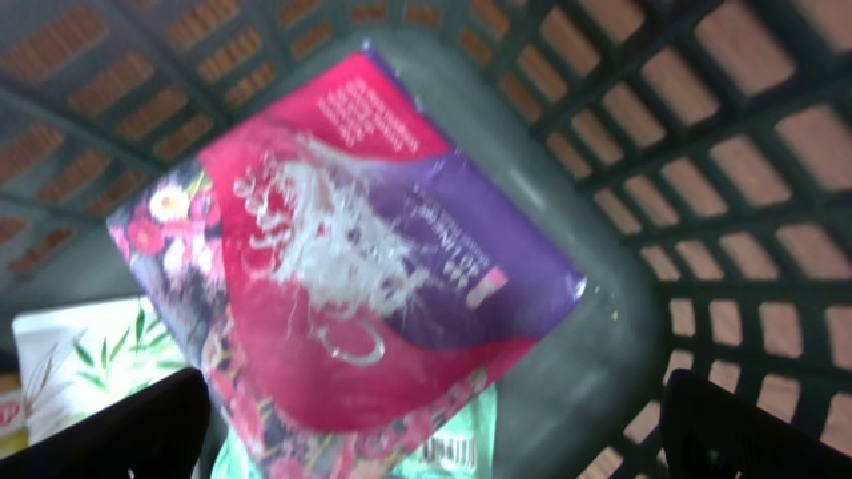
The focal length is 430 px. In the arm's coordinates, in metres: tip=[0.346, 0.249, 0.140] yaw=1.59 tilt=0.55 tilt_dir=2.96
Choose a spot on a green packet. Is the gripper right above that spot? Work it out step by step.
Green packet: at (454, 454)
Where the gripper would land: (408, 358)
Offset right in the picture ≈ 0.026 m
Offset up in the picture ≈ -0.053 m
Picture right, in the arm's axes = (cos(yaw), sin(yaw)) = (cos(1.59), sin(1.59)) = (-0.019, 1.000)
Picture up, in the arm's axes = (-sin(yaw), cos(yaw)) = (-1.000, -0.019)
Move = offset right * picture right + offset up * picture up = 0.026 * (-0.019, 1.000) + (-0.053) * (-1.000, -0.019) = (0.053, 0.027) m
New position = tip + move = (0.346, 0.249) + (0.053, 0.027) = (0.399, 0.276) m
Length of the move = sqrt(0.053^2 + 0.027^2) = 0.059 m
Lined up (within 0.02 m)? 0.059 >= 0.02, so no
